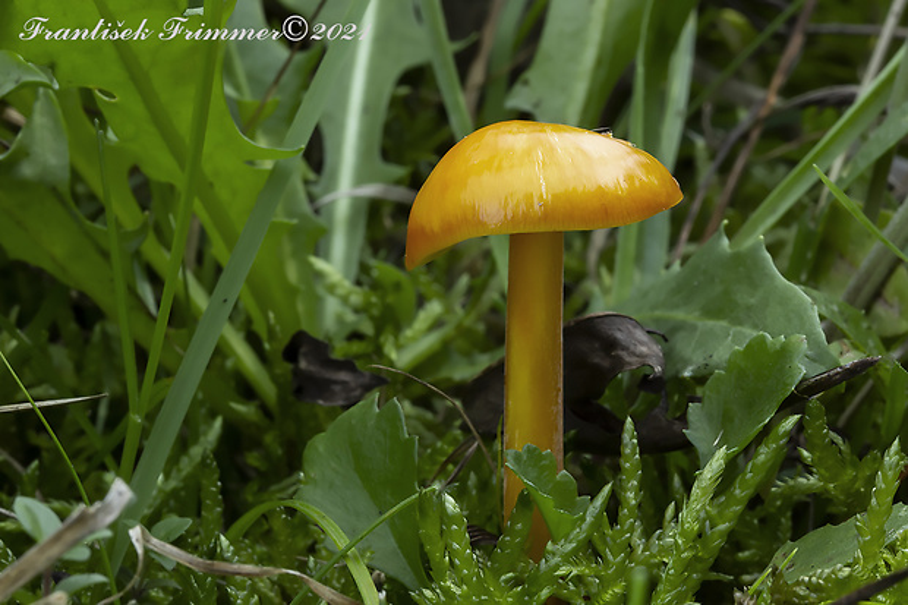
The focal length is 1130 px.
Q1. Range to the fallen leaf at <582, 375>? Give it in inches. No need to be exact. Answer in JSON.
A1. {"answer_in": 7}

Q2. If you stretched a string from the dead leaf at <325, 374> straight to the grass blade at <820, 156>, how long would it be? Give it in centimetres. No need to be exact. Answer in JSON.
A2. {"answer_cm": 9}

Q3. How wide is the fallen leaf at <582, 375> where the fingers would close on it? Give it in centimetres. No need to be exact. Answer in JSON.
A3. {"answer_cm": 2}

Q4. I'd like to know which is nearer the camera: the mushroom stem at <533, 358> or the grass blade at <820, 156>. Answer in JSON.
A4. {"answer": "mushroom stem"}

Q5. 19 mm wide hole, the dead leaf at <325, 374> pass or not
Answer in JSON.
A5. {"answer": true}

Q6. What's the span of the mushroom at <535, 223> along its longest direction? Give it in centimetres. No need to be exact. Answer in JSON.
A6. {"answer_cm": 5}

